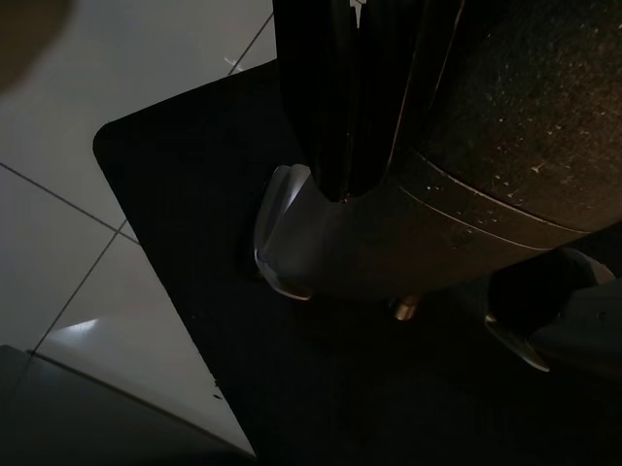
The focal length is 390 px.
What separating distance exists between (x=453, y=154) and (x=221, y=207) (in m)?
0.520

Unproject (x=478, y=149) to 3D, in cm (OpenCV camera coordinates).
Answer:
(4.1, -2.2, 9.5)

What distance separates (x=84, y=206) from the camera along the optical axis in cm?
55.1

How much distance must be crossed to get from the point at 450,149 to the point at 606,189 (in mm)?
45

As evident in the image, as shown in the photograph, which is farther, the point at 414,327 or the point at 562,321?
the point at 414,327

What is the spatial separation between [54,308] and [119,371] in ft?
0.410

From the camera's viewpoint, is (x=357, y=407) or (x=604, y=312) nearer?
(x=604, y=312)

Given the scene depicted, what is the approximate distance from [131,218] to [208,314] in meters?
0.179

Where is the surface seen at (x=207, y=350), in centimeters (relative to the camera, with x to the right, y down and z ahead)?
(-15.2, 16.3, 56.5)

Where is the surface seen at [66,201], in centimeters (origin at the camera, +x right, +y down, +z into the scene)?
(-35.0, -5.5, 54.8)

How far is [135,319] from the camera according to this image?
55.2cm

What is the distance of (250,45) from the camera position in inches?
24.29

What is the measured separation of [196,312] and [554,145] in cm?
54.3

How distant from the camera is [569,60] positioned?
84 mm

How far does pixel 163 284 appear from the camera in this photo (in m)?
0.564

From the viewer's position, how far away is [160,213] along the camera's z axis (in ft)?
1.870

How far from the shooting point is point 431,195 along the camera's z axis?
0.362ft

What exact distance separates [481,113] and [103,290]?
57.7 cm

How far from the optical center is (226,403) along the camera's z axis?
0.562 m

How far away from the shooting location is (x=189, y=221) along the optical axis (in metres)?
0.577
